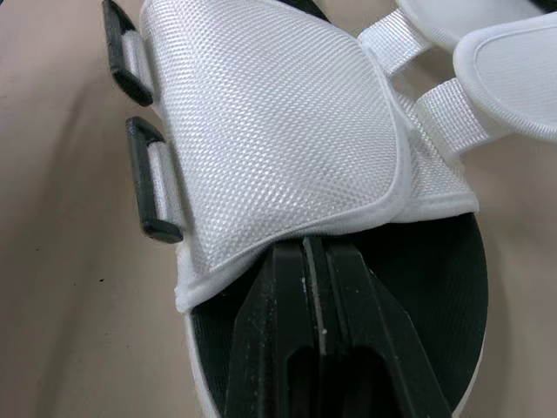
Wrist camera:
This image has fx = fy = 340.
the footbed near 435,300 distance to camera: 4 in.
the point at 16,93–the point at 457,145 distance: 10 in.
